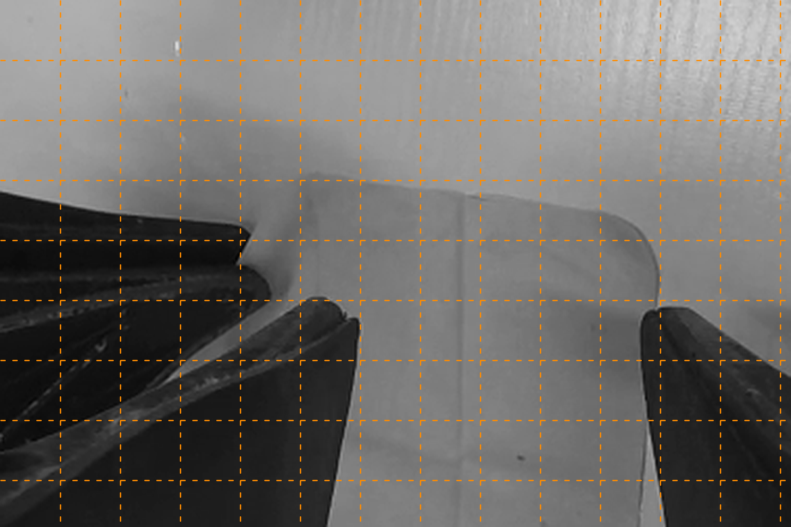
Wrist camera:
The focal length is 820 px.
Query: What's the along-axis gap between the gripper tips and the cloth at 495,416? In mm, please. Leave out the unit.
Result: 13
